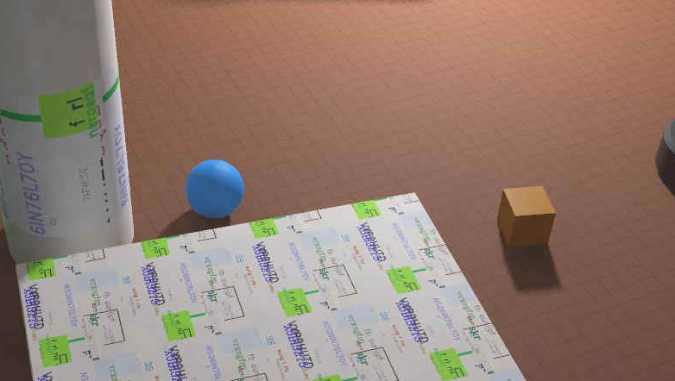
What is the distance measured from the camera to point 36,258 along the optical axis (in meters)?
0.712

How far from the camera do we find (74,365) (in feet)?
1.944

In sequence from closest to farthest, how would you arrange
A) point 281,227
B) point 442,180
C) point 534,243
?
1. point 281,227
2. point 534,243
3. point 442,180

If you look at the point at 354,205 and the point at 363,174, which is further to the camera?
the point at 363,174

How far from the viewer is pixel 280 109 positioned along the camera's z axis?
2.909ft

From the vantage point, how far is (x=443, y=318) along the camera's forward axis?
0.636m

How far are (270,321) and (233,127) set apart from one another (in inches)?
10.84

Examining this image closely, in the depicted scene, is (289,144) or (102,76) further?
(289,144)

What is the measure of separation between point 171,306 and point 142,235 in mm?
140

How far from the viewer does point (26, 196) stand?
0.676m

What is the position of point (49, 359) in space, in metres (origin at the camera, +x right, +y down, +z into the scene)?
(-0.163, 0.096, 0.595)

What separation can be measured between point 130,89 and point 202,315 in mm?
329

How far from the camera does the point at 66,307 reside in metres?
0.626

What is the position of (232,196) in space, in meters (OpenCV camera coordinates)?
(-0.075, 0.005, 0.757)

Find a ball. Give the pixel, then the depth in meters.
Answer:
[214,189], 0.750 meters

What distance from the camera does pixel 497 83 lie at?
0.934 metres

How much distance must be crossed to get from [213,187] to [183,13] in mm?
302

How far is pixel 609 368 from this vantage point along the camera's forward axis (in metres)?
0.688

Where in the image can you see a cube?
[526,215]
